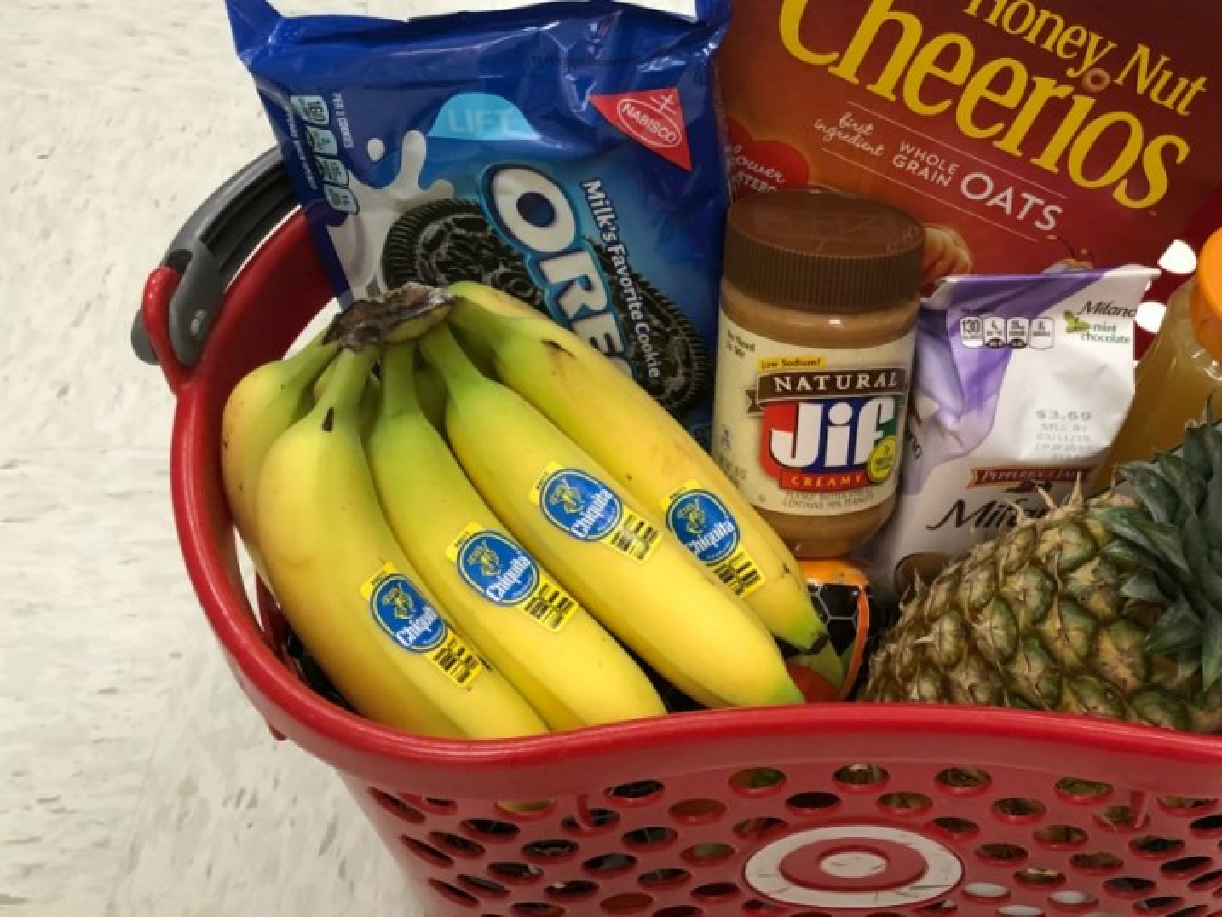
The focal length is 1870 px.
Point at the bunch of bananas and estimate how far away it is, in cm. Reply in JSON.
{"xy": [505, 530], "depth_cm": 61.8}
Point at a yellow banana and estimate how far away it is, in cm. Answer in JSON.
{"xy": [367, 583], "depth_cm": 58.3}
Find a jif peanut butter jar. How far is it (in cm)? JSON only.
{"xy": [815, 360], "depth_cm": 65.4}
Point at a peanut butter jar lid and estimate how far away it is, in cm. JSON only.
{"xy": [822, 251], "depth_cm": 64.0}
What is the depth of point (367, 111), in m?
0.640
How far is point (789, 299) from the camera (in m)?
0.643
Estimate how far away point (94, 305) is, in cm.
89.7
